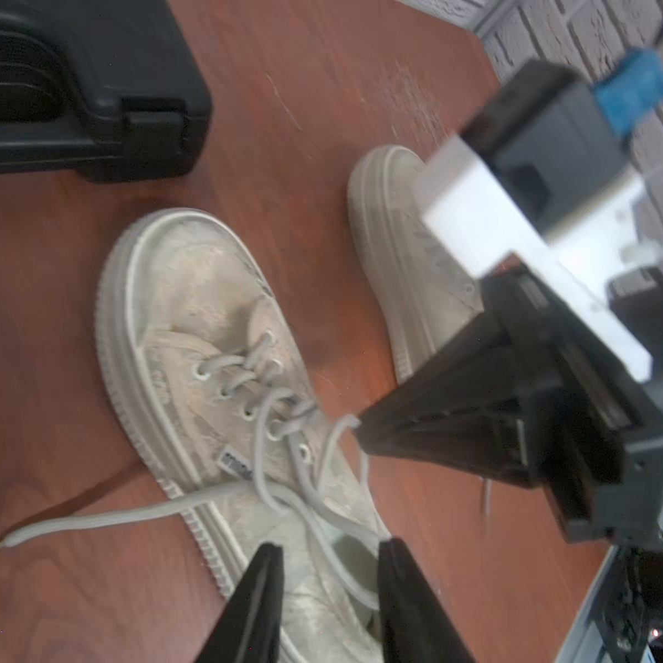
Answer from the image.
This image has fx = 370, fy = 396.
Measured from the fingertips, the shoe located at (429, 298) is 0.222 m away.
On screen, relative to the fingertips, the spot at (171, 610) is lower.
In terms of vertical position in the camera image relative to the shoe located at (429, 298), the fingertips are further down.
